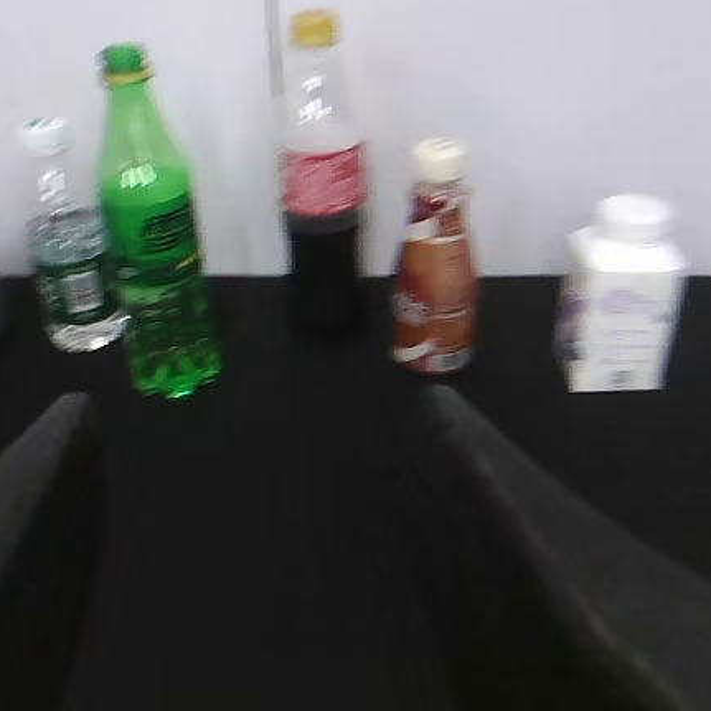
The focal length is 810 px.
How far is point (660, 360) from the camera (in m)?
0.488
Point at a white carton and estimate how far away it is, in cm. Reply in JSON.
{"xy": [622, 299], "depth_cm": 47.0}
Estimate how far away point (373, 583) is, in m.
0.397
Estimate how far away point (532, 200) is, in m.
0.613
